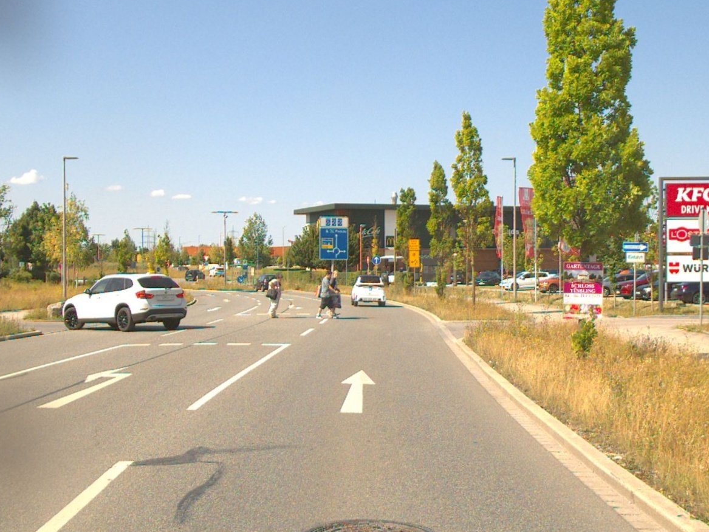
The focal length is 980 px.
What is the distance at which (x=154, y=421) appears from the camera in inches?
401

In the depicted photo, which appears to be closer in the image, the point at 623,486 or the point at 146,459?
the point at 623,486

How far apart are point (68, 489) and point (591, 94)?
1054 cm

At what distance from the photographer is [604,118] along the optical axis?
586 inches

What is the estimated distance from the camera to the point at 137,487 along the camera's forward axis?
22.8ft

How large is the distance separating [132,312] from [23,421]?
56.4ft

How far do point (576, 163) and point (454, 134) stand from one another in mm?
19958

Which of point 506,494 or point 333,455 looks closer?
point 506,494

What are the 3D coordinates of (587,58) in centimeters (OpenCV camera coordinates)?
(356, -303, 1502)

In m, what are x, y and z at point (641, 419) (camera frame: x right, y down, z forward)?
(2.59, 1.32, 8.84)

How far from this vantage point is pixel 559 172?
15.1 m

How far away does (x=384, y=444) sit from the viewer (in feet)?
28.9

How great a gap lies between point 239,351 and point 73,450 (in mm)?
10674

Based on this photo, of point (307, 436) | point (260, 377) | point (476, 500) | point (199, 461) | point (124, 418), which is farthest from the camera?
point (260, 377)

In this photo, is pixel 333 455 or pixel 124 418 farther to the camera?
pixel 124 418

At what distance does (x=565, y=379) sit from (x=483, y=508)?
4.83 metres

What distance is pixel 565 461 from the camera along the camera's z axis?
317 inches

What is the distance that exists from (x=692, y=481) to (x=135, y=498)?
3766 mm

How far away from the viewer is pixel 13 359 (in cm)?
1842

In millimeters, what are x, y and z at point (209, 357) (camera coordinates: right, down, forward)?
(-2610, 1578, 17670)

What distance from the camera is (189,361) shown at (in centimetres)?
1694

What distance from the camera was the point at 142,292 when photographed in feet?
88.4

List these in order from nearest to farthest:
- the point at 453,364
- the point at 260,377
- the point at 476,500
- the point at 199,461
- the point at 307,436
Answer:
1. the point at 476,500
2. the point at 199,461
3. the point at 307,436
4. the point at 260,377
5. the point at 453,364
